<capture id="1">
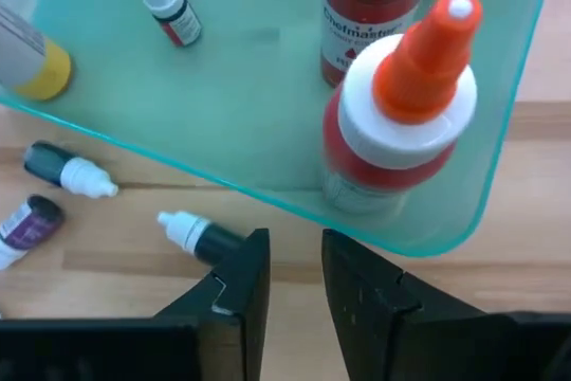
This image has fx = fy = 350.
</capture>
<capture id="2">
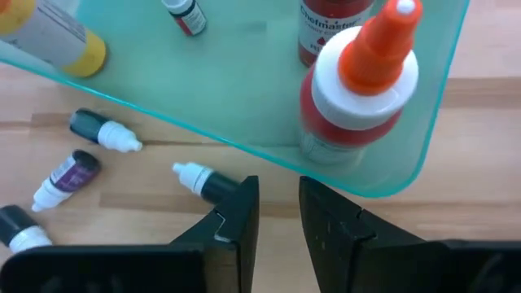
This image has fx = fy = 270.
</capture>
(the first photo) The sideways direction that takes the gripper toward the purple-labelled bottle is left.
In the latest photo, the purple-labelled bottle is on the left.
